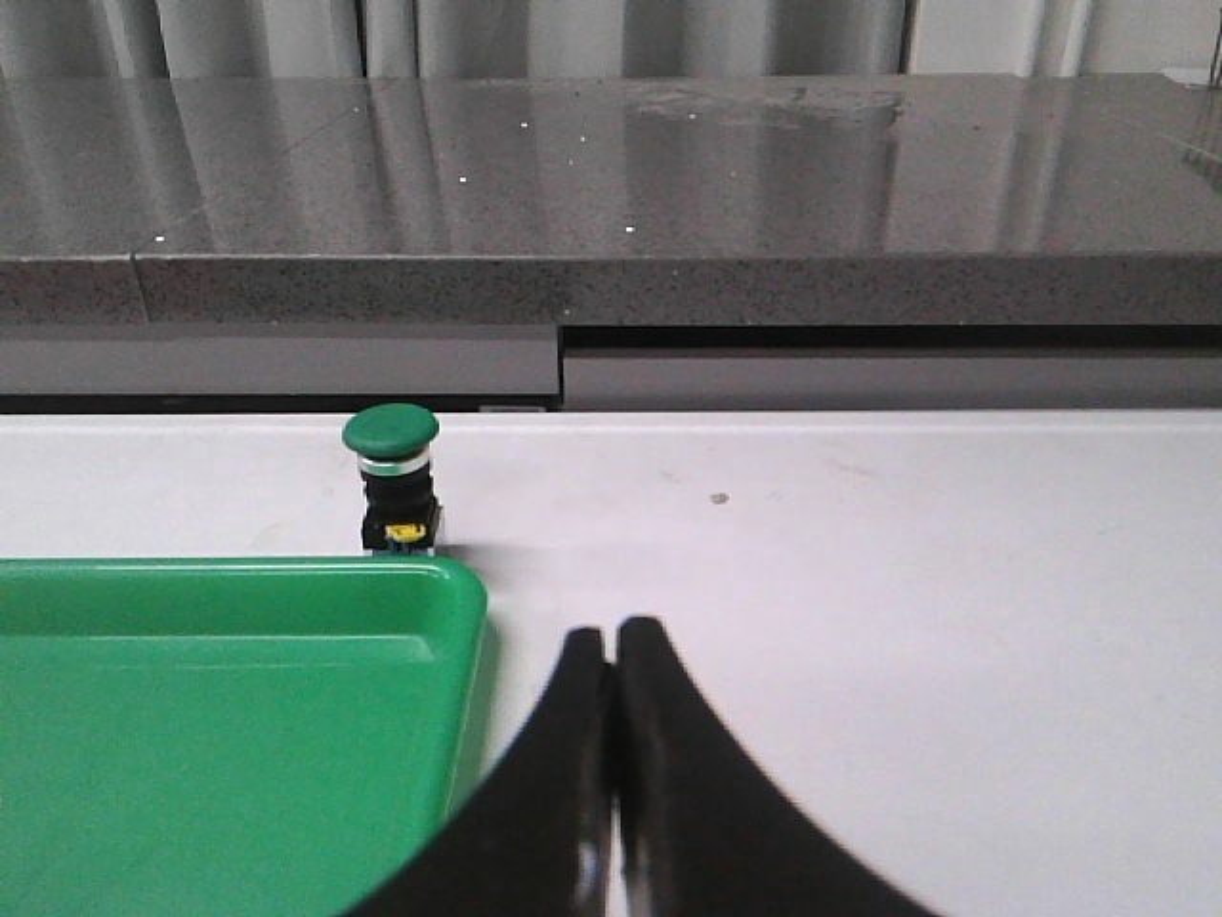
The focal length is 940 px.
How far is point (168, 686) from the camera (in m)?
0.364
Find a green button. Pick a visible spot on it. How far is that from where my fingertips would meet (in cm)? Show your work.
Where the fingertips would meet: pixel (628, 694), depth ≈ 11.7 cm
Green button: pixel (388, 430), depth ≈ 38.0 cm
Forward = object depth - fingertip depth = 38.0 - 11.7 = 26.3 cm
Right of the fingertips ≈ -9.0 cm
Down from the fingertips ≈ -3.4 cm
Total distance = √(forward² + right² + down²) = √(26.3² + (-9.0)² + (-3.4)²) = 28.0 cm
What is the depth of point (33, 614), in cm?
38.8
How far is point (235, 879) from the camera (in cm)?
29.0
